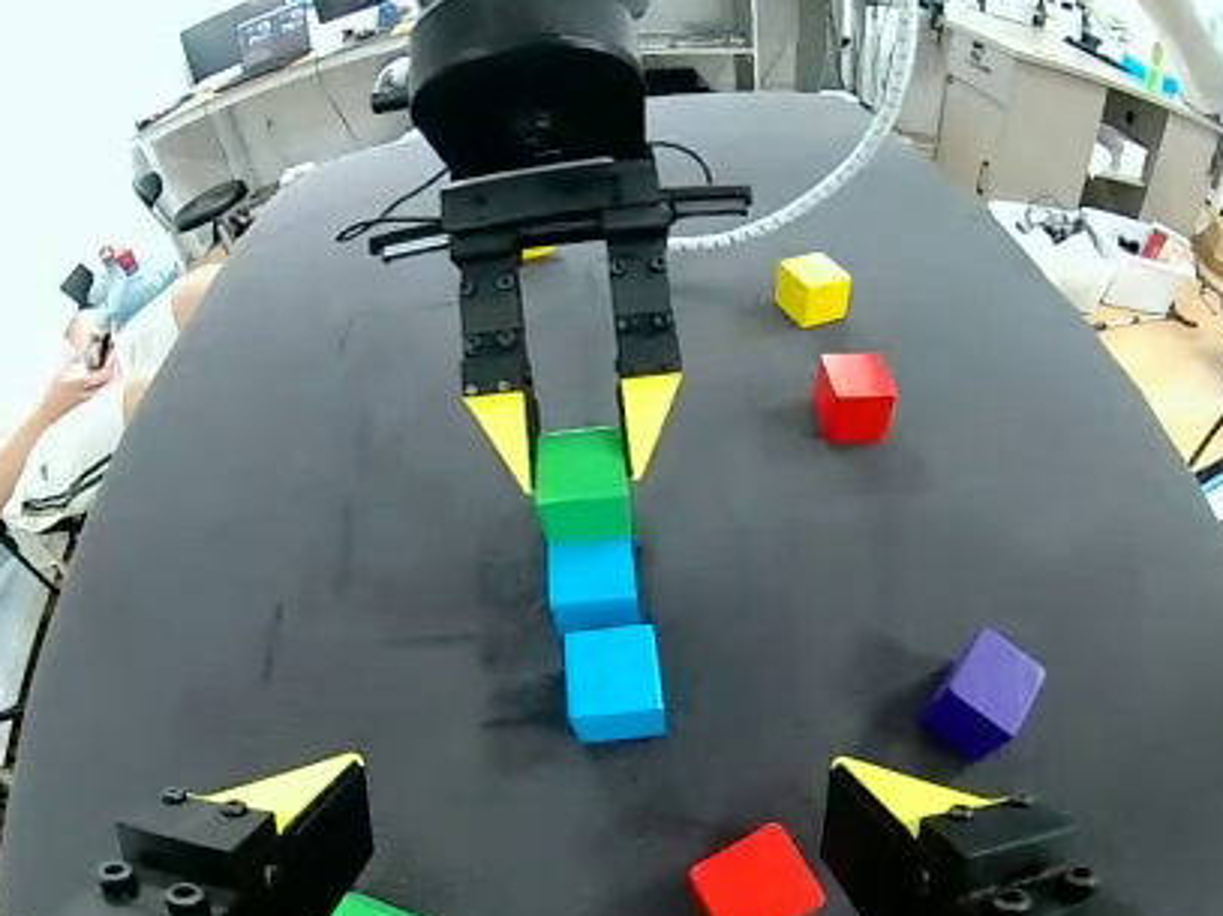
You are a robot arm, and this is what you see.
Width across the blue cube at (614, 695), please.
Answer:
~3.0 cm
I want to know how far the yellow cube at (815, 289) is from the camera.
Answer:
~30.8 cm
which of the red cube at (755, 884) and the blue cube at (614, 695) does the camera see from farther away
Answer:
The blue cube
